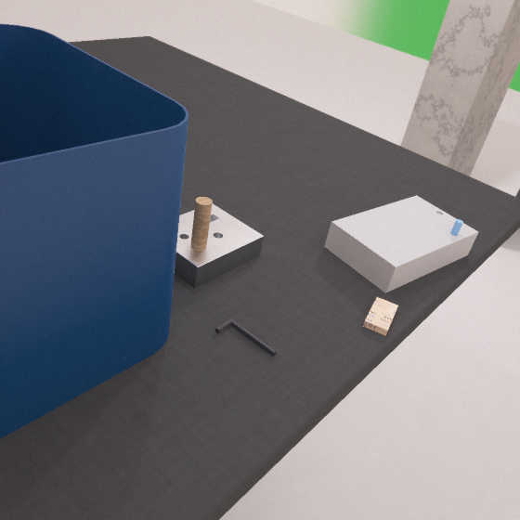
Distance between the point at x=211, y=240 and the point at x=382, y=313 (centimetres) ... 21
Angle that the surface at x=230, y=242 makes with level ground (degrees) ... 0
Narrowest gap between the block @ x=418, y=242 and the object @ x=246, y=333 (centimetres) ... 19
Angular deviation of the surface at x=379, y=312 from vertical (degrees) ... 90
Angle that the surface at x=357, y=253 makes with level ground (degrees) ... 90
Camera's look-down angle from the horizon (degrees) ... 35
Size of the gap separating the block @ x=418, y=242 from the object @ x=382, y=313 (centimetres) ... 3
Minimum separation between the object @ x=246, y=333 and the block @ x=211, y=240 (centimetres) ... 6
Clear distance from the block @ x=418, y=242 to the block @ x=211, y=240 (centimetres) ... 10
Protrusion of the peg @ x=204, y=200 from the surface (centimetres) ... 6
